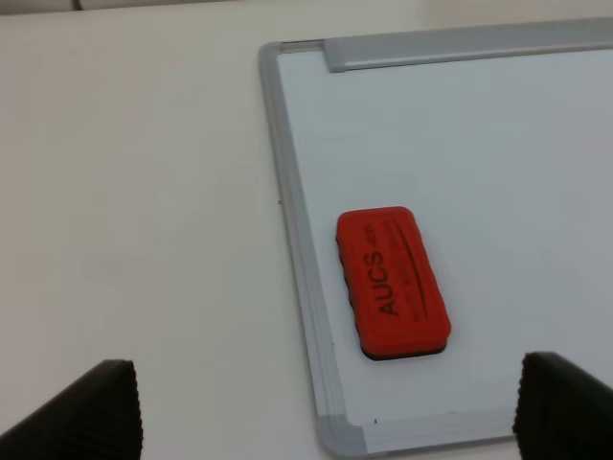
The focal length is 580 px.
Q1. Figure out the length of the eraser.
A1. I'd guess 11.2 centimetres.

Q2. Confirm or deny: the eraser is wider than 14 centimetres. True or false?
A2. False

